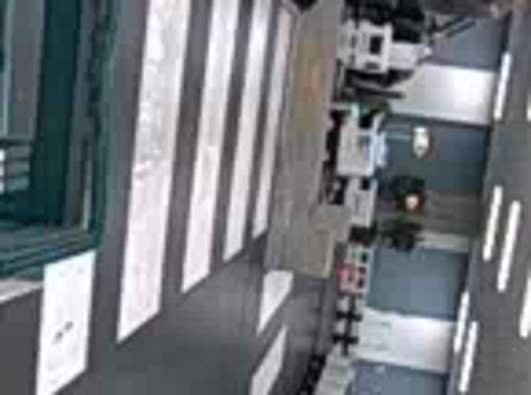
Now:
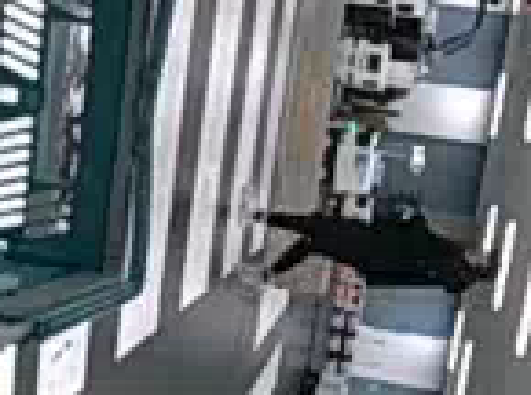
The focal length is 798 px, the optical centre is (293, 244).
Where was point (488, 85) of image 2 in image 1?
[492, 67]
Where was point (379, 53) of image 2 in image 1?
[381, 34]
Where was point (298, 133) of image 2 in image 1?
[300, 115]
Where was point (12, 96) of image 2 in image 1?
out of view
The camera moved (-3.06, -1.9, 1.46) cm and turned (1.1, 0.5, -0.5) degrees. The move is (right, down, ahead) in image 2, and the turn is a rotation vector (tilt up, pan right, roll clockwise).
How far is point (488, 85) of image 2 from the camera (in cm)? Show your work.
Match in image 1: (492, 67)
Lens distortion: small
Corrected for the turn = (492, 67) rotated by (-1.1, -0.5, 0.5) degrees = (485, 85)
Parallax in x = 485 - 488 = -3 px, too small to triangulate
Depth by eye ≈ 1216.2 cm
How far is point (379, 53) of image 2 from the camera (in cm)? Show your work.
Match in image 1: (381, 34)
Lens distortion: small
Corrected for the turn = (381, 34) rotated by (-1.1, -0.5, 0.5) degrees = (375, 51)
Parallax in x = 375 - 379 = -4 px, too small to triangulate
Depth by eye ≈ 911.0 cm
